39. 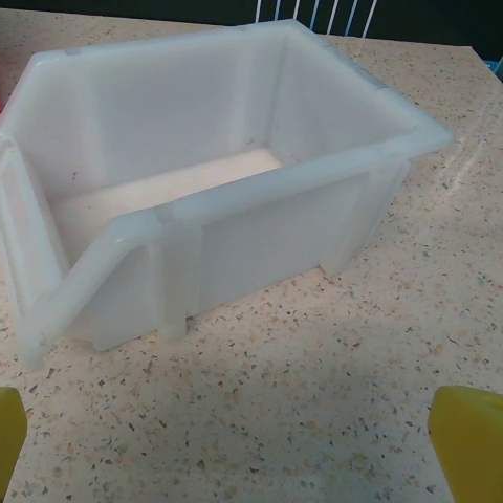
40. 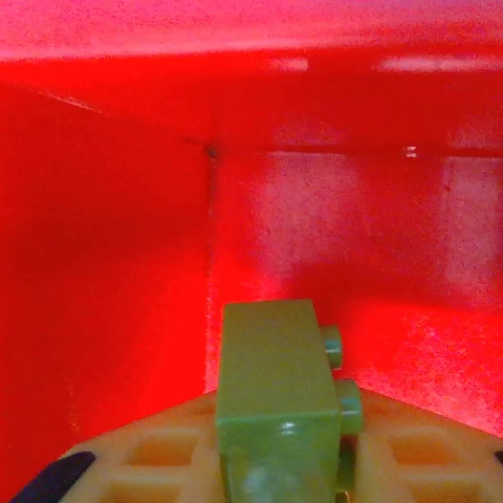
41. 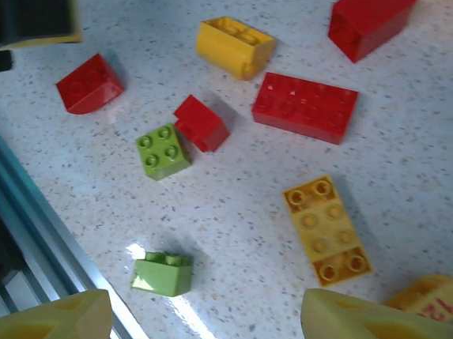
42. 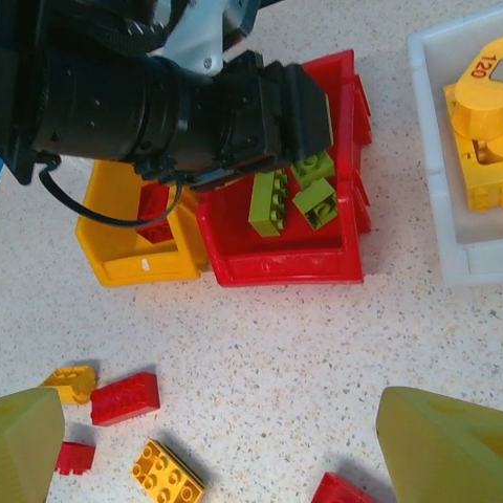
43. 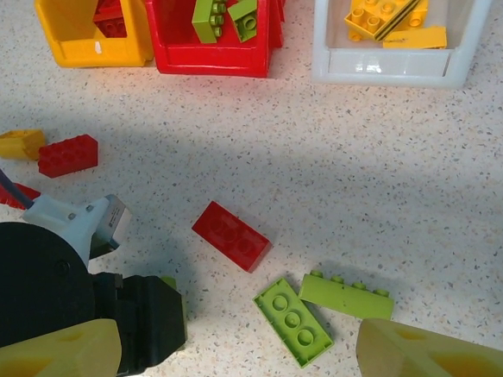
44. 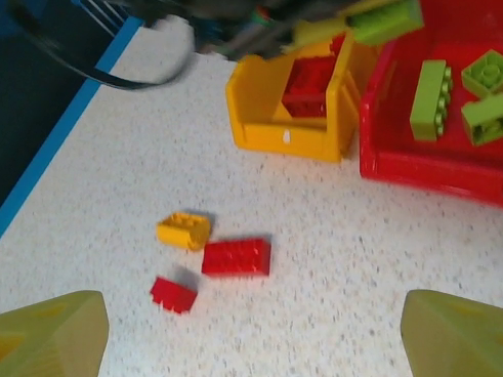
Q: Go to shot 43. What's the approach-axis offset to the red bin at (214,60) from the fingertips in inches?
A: approximately 11.4 in
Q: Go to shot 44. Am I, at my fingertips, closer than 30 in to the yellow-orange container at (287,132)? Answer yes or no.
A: yes
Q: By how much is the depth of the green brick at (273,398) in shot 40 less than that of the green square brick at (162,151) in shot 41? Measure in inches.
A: 6.3 in
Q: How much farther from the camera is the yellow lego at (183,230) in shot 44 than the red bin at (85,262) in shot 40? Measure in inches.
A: 12.4 in
